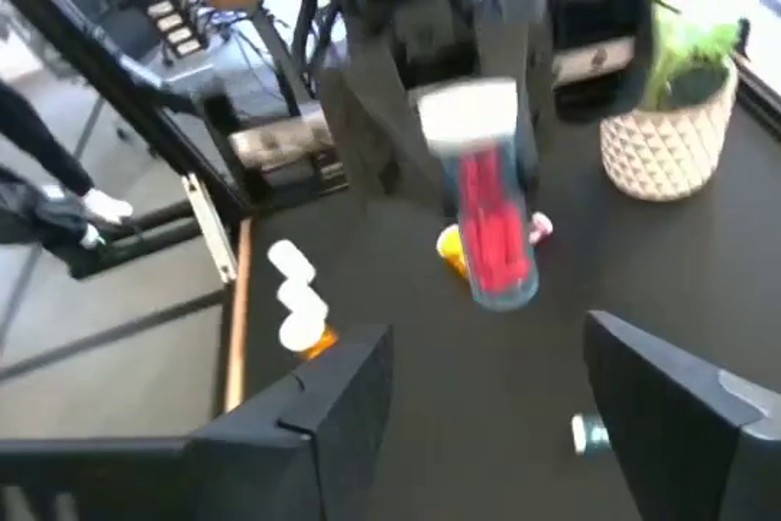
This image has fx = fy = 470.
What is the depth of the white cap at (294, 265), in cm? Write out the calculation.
True size ≈ 6.3 cm
Edge pixels: (273, 244), (310, 281)
Apparent size = √((310 − 273)² + (281 − 244)²) = 52 px
Distance from the camera = focal length × true size / apparent size = 470 × 6.3 / 52 = 56.9 cm
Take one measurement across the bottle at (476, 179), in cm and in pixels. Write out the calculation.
True size ≈ 6.3 cm
Edge pixels: (465, 82), (491, 308)
Apparent size = √((491 − 465)² + (308 − 82)²) = 227 px
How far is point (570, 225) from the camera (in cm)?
55.8
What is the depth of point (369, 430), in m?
0.085
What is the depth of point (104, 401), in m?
1.665
